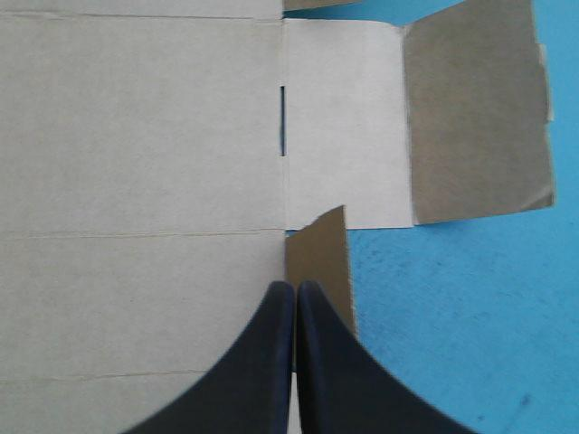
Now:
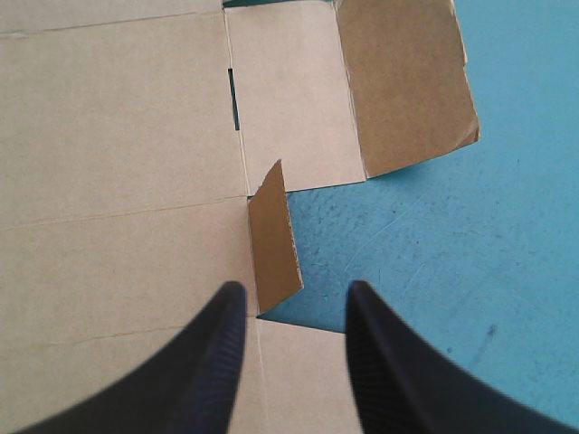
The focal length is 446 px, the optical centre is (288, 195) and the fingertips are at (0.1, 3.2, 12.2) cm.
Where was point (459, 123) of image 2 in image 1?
[531, 183]
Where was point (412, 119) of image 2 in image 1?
[477, 170]
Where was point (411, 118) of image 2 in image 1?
[475, 169]
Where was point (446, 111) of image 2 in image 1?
[518, 168]
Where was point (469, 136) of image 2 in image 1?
[540, 200]
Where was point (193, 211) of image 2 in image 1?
[225, 240]
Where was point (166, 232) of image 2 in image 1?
[193, 262]
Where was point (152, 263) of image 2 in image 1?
[175, 295]
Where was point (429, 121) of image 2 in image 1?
[496, 176]
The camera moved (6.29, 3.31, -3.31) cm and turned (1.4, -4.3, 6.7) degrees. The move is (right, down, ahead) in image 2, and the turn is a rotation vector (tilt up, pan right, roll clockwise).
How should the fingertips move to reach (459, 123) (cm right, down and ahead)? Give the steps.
Same point in image 1: (531, 183)
Lens distortion: small
Corrected for the turn = (531, 183) rotated by (-1.4, 4.3, -6.7) degrees = (573, 162)
Disparity in x = 573 - 459 = 114 px
Pixels from centre = 573 - 288 = 285 px
Depth = (focal length * move right - pixels from centre * move ahead) / disparity = (446 * 6.29 - 285 * (-3.31)) / 114 = (2805.34 - (-943.35)) / 114 = 3748.69 / 114 = 32.9 cm
Right of the camera = (x - centre x) * depth / focal length = (459 - 288) * 32.9 / 446 = 12.6 cm
Down from the camera = (y - centre y) * depth / focal length = (123 - 195) * 32.9 / 446 = -5.3 cm
Offset = (right, down, depth) - fingertips = (12.6, -5.3, 32.9) - (0.1, 3.2, 12.2) = (12.5, -8.5, 20.7) cm
Between the fingers? no
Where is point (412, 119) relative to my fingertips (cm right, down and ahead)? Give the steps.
Same point in image 1: (477, 170)
Lens distortion: small
Corrected for the turn = (477, 170) rotated by (-1.4, 4.3, -6.7) degrees = (514, 156)
Disparity in x = 514 - 412 = 102 px
Pixels from centre = 514 - 288 = 226 px
Depth = (focal length * move right - pixels from centre * move ahead) / disparity = (446 * 6.29 - 226 * (-3.31)) / 102 = (2805.34 - (-748.06)) / 102 = 3553.4 / 102 = 34.8 cm
Right of the camera = (x - centre x) * depth / focal length = (412 - 288) * 34.8 / 446 = 9.7 cm
Down from the camera = (y - centre y) * depth / focal length = (119 - 195) * 34.8 / 446 = -5.9 cm
Offset = (right, down, depth) - fingertips = (9.7, -5.9, 34.8) - (0.1, 3.2, 12.2) = (9.6, -9.1, 22.6) cm
Between the fingers? no
